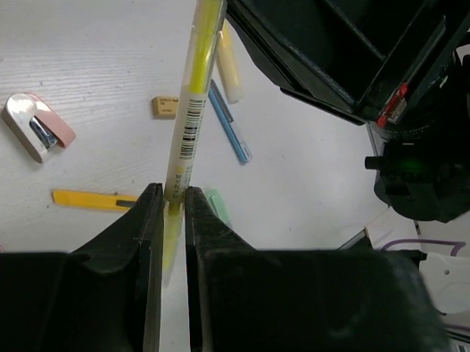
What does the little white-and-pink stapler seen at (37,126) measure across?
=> around 0.04 m
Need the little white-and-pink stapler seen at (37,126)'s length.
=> around 0.05 m
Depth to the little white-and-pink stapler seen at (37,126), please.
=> around 0.32 m
